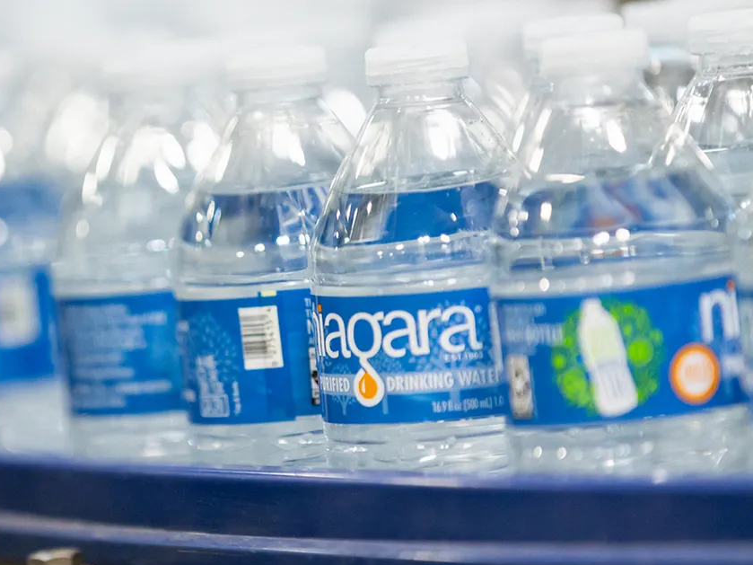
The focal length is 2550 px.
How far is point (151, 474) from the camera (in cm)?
69.7
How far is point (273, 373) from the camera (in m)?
0.699
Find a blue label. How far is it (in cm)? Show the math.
Pixel: (622, 353)
Edges: (505, 366), (738, 342)
Size in the image = √((738 − 505)² + (366 − 342)²) = 234 px
Real size ≈ 5.7 cm
Depth = focal length × real size / size in the image = 2550 × 5.7 / 234 = 62.1 cm
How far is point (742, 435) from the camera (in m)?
0.652
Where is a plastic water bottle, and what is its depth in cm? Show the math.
Pixel: (617, 279)
Edges: (591, 33), (635, 473)
Size in the image = √((635 − 591)² + (473 − 33)²) = 442 px
Real size ≈ 11.3 cm
Depth = focal length × real size / size in the image = 2550 × 11.3 / 442 = 65.2 cm
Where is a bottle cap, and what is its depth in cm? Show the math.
Pixel: (164, 65)
Edges: (103, 75), (218, 55)
Size in the image = √((218 − 103)² + (75 − 55)²) = 117 px
Real size ≈ 3.8 cm
Depth = focal length × real size / size in the image = 2550 × 3.8 / 117 = 82.8 cm
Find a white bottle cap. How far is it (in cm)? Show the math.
Pixel: (593, 53)
Edges: (538, 59), (647, 47)
Size in the image = √((647 − 538)² + (59 − 47)²) = 110 px
Real size ≈ 2.8 cm
Depth = focal length × real size / size in the image = 2550 × 2.8 / 110 = 64.9 cm
